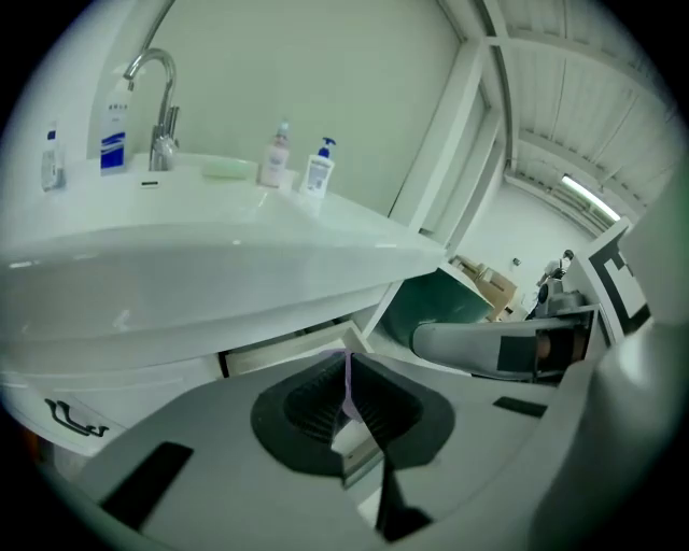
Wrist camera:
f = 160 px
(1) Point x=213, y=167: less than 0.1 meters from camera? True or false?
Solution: false
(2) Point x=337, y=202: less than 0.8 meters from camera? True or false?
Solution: true
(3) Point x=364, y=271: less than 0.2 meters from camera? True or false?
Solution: true
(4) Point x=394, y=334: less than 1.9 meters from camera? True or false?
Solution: true
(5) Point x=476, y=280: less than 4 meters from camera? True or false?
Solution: true
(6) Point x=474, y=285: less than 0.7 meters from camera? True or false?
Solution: false
